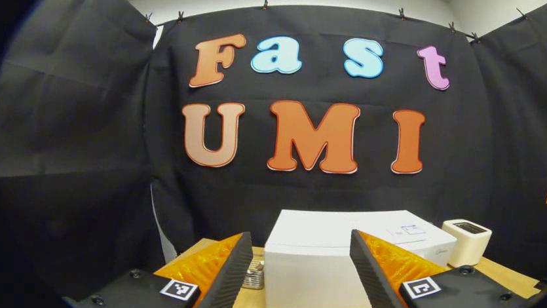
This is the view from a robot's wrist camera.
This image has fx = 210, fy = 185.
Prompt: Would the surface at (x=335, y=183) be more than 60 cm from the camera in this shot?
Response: yes

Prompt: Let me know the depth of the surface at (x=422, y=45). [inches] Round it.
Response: 28

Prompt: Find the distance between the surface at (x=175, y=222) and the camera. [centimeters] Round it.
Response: 98

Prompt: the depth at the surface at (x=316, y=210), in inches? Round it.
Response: 32

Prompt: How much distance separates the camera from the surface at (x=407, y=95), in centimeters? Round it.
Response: 74

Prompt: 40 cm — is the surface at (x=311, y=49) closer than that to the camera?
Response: no

